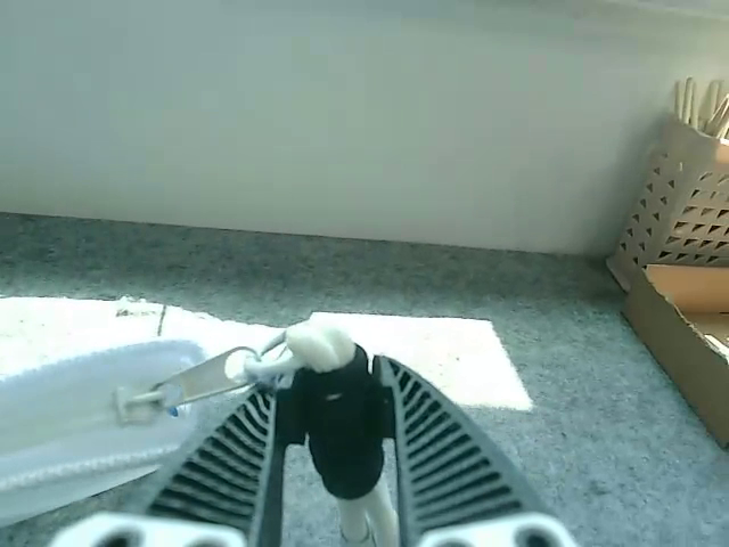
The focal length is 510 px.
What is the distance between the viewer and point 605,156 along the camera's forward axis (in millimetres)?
506

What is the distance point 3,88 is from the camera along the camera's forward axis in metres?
0.404

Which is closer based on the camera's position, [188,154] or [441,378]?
[441,378]

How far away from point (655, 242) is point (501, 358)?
206 mm

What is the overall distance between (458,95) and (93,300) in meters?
0.349

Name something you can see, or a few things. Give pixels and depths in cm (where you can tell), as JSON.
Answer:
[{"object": "metal slider", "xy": [187, 383]}, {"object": "tan lattice basket", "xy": [685, 194], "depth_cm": 45.2}, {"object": "white wall", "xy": [343, 113], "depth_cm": 45.2}, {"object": "cardboard box", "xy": [685, 342], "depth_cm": 39.6}]

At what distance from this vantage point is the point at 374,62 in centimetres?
43.1

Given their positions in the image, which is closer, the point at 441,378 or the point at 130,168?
the point at 441,378

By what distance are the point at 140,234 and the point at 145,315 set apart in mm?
126

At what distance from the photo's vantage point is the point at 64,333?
0.373 meters

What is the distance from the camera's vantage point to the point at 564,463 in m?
0.328

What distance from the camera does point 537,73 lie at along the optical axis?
453mm

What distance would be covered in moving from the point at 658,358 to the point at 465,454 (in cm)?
39.7

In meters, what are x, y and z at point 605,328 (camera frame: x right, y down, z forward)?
(0.202, 0.048, 0.456)

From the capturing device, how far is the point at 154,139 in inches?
17.48

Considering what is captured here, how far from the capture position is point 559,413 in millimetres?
364

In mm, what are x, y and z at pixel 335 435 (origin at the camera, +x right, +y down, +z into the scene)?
(-9, 35, 112)

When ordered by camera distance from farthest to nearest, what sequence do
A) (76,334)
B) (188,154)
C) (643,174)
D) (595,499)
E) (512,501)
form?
(643,174), (188,154), (76,334), (595,499), (512,501)
